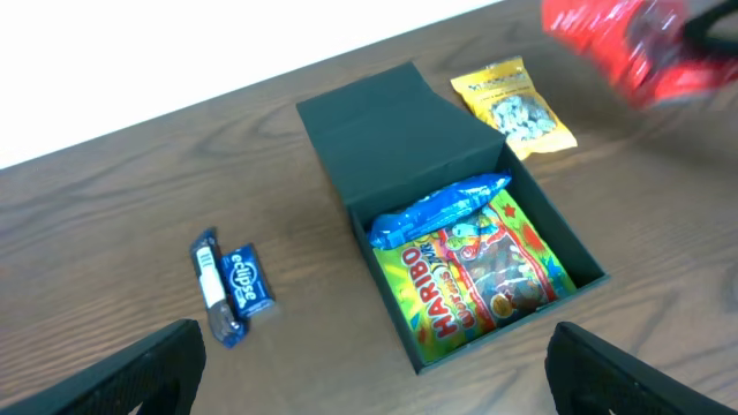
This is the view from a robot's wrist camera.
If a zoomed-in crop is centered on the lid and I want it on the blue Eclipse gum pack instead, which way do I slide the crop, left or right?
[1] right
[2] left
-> 2
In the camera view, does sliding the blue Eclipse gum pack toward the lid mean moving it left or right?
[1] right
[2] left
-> 1
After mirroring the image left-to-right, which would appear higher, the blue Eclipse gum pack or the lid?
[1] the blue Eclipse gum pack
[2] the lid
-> 2
